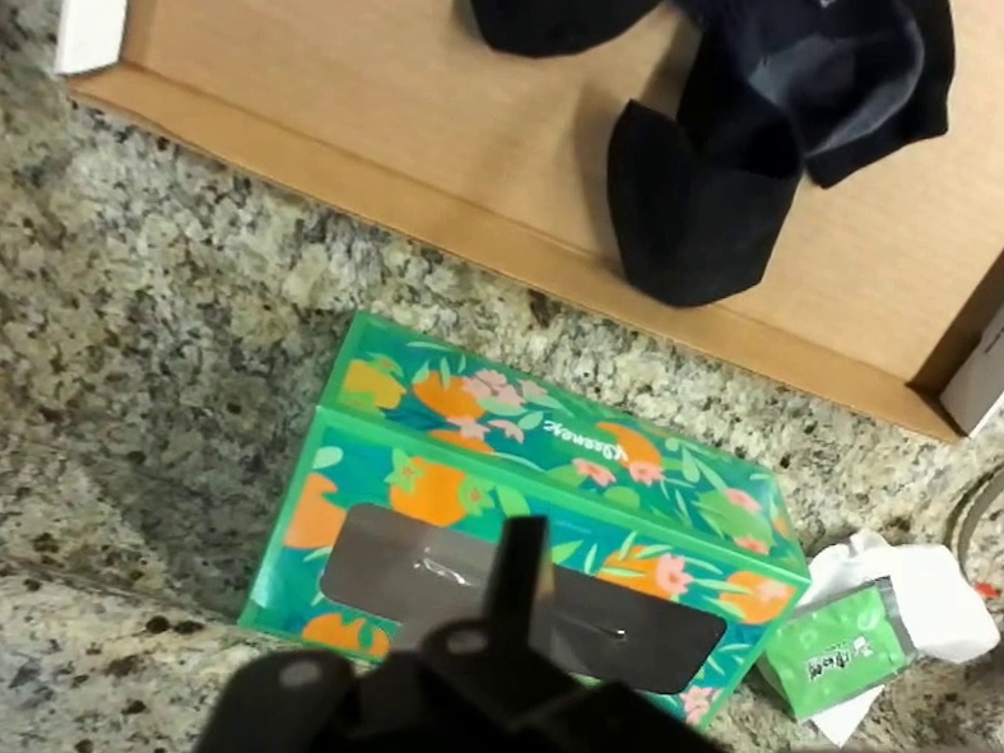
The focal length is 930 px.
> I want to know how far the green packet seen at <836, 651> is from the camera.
The green packet seen at <836, 651> sits 20.4 in from the camera.
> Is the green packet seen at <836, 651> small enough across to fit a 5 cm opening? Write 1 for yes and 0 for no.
0
